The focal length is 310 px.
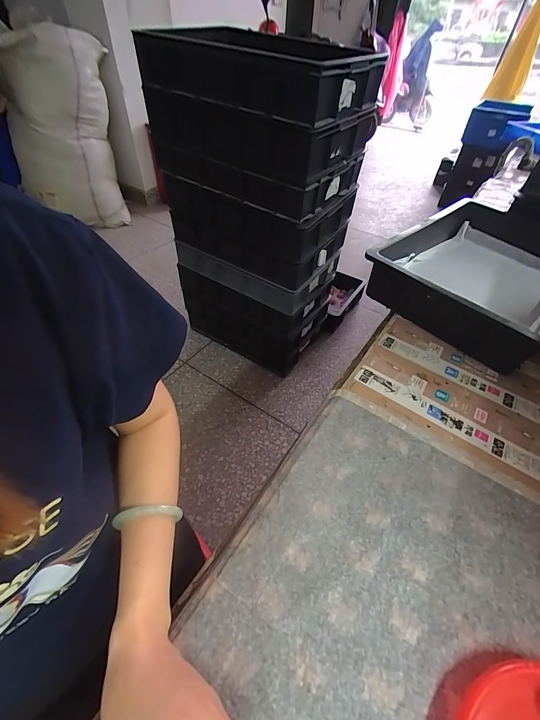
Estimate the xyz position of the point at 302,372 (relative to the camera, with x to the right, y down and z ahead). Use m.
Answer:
(0.160, 0.062, 1.510)

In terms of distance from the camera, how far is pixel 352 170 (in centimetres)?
109.1

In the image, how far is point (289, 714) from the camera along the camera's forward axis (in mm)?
238

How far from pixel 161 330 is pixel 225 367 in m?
1.238

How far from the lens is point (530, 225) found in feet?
2.464

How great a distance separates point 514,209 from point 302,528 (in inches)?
35.39

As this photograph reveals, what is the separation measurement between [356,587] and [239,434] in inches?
38.79

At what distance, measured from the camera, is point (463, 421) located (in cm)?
43.4

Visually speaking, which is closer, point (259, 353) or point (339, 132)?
point (339, 132)

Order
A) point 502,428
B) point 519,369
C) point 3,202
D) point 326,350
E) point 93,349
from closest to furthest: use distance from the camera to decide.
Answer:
1. point 3,202
2. point 93,349
3. point 502,428
4. point 519,369
5. point 326,350

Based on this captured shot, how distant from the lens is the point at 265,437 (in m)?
1.252

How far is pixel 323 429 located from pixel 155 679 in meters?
0.277

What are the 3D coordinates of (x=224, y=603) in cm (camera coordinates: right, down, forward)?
(-4.1, 22.0, 28.0)

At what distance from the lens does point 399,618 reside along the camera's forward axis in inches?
11.17

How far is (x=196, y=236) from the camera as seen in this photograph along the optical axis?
126.5 centimetres

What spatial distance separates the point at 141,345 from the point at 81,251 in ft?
0.348

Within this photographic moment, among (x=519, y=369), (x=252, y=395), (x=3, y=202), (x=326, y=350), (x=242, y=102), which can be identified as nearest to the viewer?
(x=3, y=202)

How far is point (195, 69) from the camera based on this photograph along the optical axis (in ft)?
2.963

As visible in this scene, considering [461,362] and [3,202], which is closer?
[3,202]

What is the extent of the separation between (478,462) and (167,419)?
1.272ft

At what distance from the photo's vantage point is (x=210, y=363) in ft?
5.048

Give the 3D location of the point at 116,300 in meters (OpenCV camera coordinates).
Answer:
(-0.110, -0.043, 0.222)

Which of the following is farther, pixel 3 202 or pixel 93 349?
pixel 93 349
